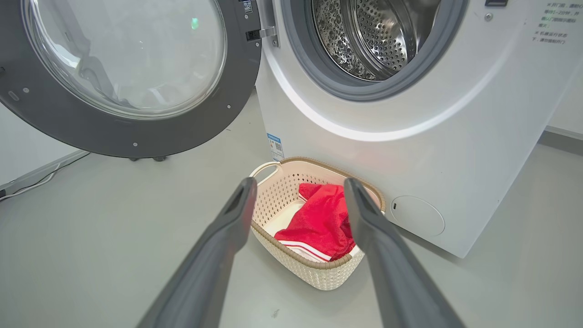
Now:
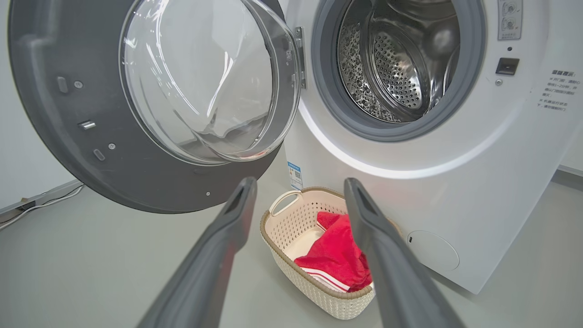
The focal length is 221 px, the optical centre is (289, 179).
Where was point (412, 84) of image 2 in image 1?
[398, 44]
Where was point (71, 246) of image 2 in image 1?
[43, 233]
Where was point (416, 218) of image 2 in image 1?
[400, 183]
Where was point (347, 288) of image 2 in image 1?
[328, 258]
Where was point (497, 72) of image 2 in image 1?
[487, 4]
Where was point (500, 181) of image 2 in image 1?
[488, 135]
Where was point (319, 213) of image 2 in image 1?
[300, 185]
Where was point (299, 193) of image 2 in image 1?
[279, 164]
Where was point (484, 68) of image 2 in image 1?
[471, 2]
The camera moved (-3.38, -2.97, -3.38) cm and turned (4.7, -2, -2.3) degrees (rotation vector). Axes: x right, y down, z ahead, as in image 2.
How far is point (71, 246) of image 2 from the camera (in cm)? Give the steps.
Same point in image 1: (43, 233)
Lens distortion: too large to triangulate
Depth: about 70.8 cm
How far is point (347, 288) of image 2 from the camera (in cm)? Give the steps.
Same point in image 1: (328, 258)
Lens distortion: small
Corrected for the turn = (328, 258) rotated by (-4.7, 2, 2.3) degrees = (334, 281)
Shift in x = 334 - 347 = -13 px
Pixels from centre = 334 - 289 = 45 px
Depth = (focal length * move right - pixels from centre * move ahead) / shift = (221 * (-3.38) - 45 * (-3.38)) / (-13) = (-746.98 - (-152.1)) / (-13) = -594.88 / (-13) = 45.8 cm
